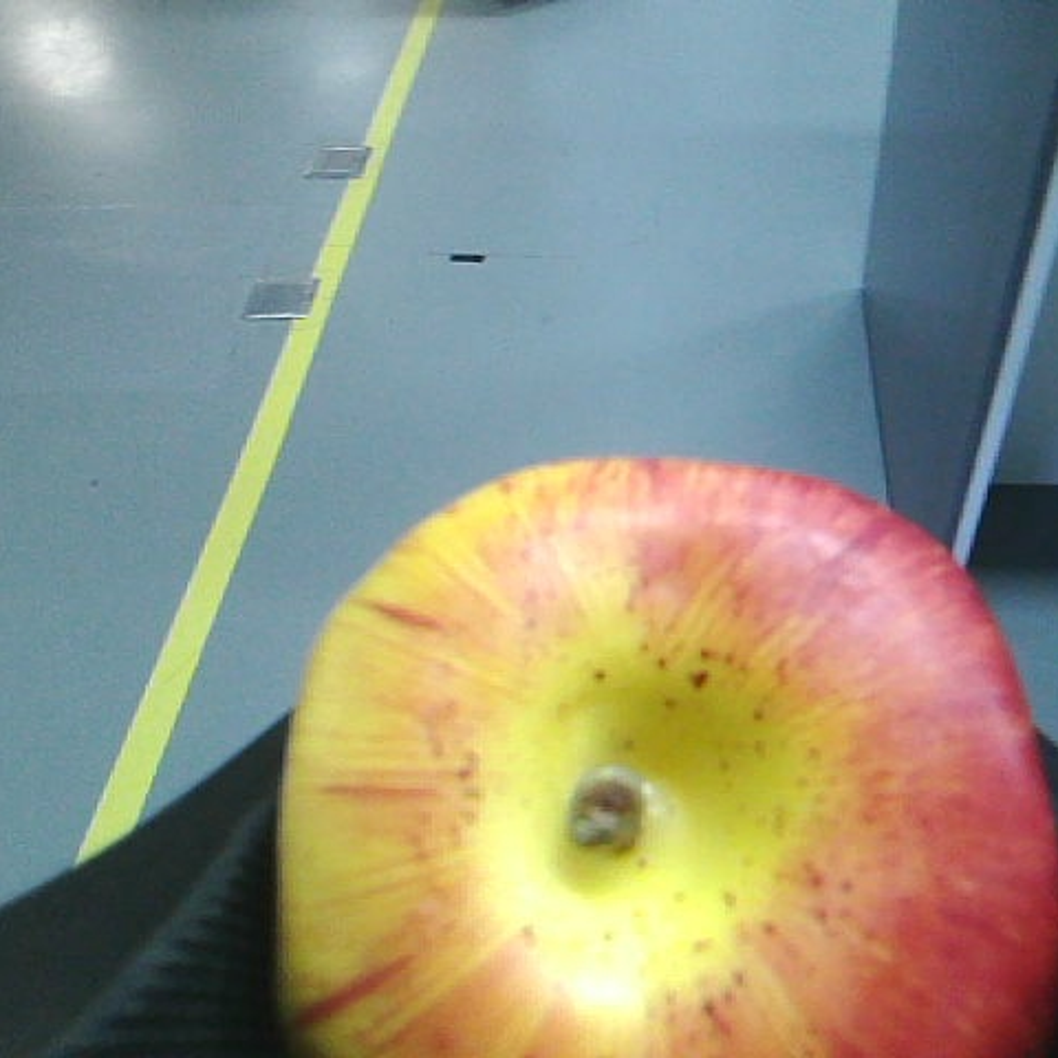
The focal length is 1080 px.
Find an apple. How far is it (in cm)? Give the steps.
Pixel: (666, 770)
Opposite edges: (287, 758), (1037, 758)
Apparent span = 1037 - 287 = 750 px
Physical span ≈ 6.2 cm
Depth = focal length · physical span / apparent span = 1080 · 6.2 / 750 = 8.9 cm
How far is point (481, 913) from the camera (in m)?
0.082
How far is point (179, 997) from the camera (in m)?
0.073
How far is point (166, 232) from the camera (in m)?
2.161
